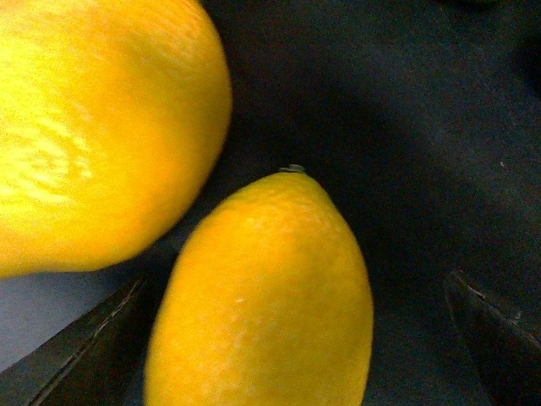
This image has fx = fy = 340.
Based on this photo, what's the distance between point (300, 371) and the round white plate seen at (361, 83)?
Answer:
I can't spot any round white plate.
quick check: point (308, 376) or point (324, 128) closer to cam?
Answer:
point (308, 376)
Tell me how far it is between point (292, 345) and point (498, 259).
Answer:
116 millimetres
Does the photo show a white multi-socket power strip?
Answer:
nope
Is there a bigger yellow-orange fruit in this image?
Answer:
yep
